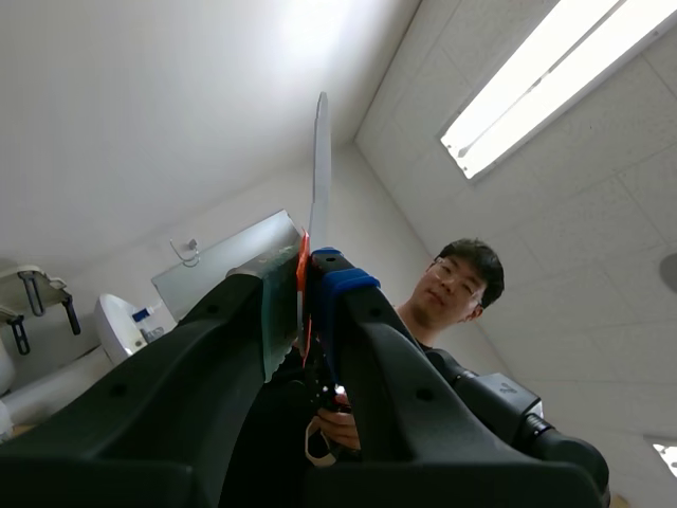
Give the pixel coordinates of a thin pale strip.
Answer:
[321, 159]

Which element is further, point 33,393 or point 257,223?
point 257,223

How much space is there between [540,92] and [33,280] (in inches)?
87.29

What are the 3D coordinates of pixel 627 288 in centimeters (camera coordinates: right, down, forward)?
(110.0, 14.4, 159.3)

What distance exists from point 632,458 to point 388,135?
2.138 metres

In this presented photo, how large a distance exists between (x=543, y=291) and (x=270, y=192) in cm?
168.8

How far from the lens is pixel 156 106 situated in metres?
1.478

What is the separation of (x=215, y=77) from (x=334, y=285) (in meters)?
1.630

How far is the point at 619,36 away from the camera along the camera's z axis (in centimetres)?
116.6

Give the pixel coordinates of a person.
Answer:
(465,259)

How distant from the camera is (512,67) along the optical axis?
150.8cm

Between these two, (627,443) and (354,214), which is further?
(354,214)

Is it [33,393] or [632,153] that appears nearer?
[632,153]

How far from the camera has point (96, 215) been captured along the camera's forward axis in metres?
1.885

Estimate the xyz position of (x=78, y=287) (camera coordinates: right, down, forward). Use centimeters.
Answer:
(-150.3, 20.2, 231.1)

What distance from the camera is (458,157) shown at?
202.0 cm

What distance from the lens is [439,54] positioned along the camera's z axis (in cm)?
179.2

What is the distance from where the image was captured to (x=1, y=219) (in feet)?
5.073

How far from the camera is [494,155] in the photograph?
1814 millimetres
